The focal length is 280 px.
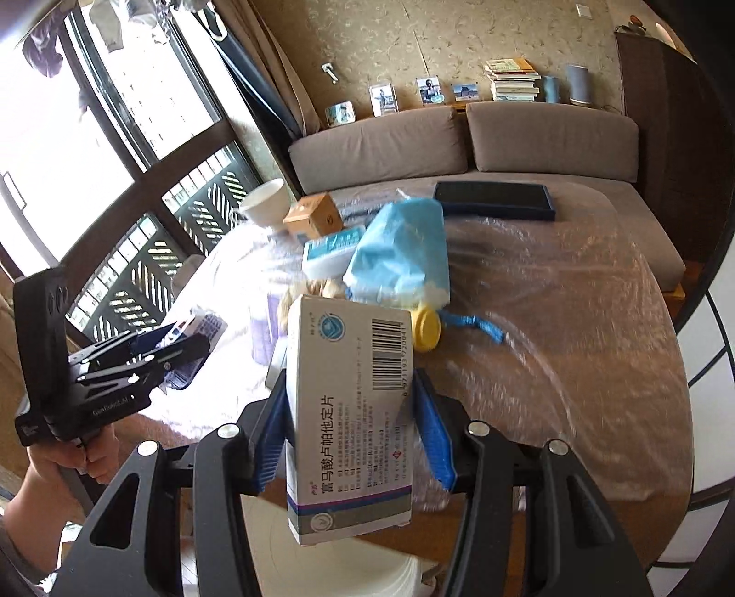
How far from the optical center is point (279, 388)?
96 millimetres

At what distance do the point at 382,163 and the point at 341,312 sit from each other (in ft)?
4.597

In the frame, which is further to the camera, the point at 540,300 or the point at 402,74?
the point at 402,74

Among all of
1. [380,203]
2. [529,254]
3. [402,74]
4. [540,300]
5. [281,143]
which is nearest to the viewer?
[540,300]

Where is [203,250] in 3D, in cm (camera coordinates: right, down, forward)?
(-80.1, -31.5, 132.0)

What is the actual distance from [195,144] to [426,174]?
1.176 meters

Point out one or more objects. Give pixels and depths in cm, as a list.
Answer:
- yellow cap [424, 328]: 20.7 cm
- white medicine box [349, 413]: 9.5 cm

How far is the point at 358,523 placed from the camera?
0.085 metres

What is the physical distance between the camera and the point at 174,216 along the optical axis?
3.428 ft

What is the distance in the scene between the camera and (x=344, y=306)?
10.4 centimetres

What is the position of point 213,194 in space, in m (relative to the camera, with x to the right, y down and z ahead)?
(-0.791, -0.644, 1.341)

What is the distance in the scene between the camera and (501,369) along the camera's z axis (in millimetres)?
189

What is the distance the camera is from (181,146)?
997 millimetres

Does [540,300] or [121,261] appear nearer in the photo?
[540,300]

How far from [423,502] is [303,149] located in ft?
5.246

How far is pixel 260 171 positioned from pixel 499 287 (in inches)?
64.32

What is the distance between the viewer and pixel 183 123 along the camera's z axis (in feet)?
3.332

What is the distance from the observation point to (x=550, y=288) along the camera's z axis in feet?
0.702
